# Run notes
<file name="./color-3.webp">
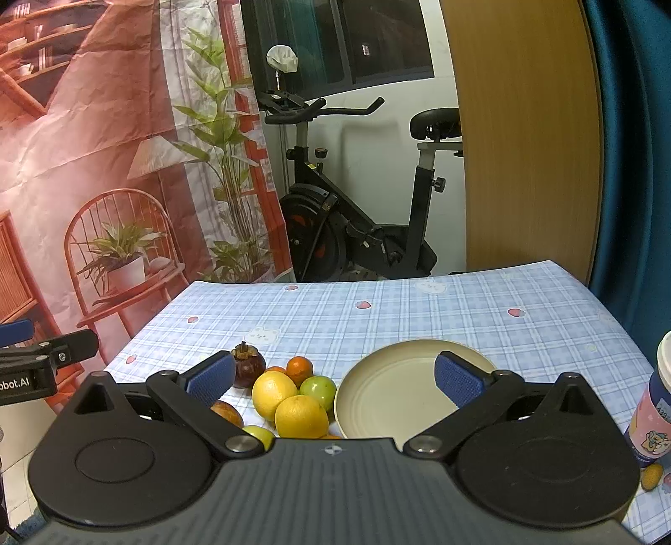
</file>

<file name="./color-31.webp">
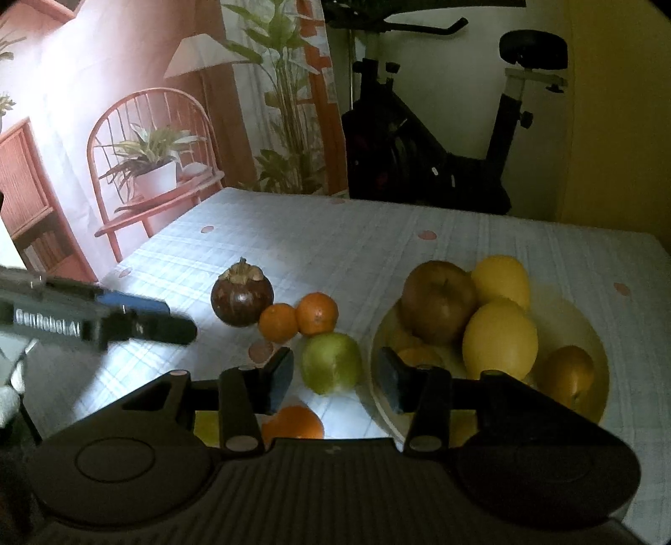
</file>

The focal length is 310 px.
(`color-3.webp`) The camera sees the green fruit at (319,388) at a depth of 344 mm.
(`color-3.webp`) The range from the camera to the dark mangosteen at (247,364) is 394 mm.
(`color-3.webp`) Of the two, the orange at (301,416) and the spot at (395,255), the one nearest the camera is the orange at (301,416).
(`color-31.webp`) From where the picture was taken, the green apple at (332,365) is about 205 mm away.
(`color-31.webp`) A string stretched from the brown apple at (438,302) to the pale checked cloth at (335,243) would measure 212 mm.
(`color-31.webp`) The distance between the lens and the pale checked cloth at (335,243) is 404 mm.
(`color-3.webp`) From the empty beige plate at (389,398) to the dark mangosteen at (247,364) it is 188 mm.
